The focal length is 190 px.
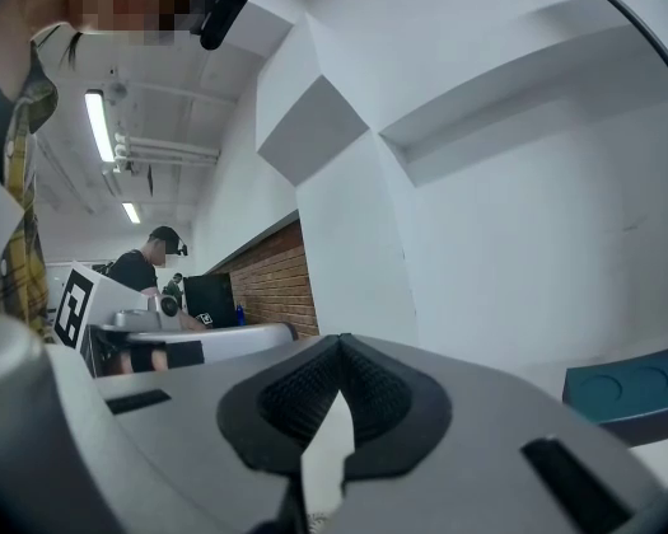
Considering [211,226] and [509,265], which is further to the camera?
[211,226]

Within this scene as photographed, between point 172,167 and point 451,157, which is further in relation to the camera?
point 172,167

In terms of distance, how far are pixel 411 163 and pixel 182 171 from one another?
3213 millimetres

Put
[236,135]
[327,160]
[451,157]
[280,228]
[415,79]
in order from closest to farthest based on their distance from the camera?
[415,79], [451,157], [327,160], [280,228], [236,135]

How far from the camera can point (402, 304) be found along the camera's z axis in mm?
438

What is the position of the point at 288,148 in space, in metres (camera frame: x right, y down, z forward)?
(-0.153, -0.384, 0.543)

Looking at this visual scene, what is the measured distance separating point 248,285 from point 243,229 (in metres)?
0.629

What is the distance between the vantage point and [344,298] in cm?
57.7

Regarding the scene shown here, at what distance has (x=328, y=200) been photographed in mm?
567

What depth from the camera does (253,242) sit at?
130.1cm

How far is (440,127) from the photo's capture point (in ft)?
1.361

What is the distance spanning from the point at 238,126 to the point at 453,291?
1978mm

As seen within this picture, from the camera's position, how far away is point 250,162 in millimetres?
1158

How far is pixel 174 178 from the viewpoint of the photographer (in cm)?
233.3

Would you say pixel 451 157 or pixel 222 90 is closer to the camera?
pixel 451 157

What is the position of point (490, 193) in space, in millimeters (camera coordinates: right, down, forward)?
(400, -175, 381)

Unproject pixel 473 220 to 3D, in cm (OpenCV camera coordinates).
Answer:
(37.0, -11.4, 42.7)

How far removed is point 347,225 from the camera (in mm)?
528

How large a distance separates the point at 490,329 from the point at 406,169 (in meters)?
0.526

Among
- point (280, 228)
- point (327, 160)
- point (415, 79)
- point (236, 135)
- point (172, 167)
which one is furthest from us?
point (172, 167)

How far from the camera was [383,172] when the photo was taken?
1.372ft

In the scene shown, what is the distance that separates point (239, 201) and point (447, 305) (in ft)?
4.820

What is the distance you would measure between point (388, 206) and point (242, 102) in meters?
1.896
